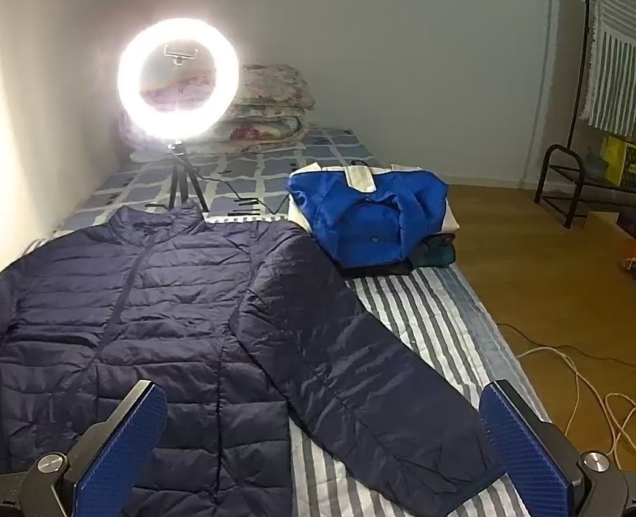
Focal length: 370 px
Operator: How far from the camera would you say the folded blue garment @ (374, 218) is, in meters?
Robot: That's 0.676 m.
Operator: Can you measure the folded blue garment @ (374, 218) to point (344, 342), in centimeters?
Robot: It's about 26.2 cm.
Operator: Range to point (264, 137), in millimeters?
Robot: Roughly 1355 mm.
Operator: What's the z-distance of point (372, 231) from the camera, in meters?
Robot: I'd estimate 0.669 m.
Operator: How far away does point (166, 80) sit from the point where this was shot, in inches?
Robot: 27.6 in from the camera.
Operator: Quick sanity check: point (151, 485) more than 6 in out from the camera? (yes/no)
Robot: Yes
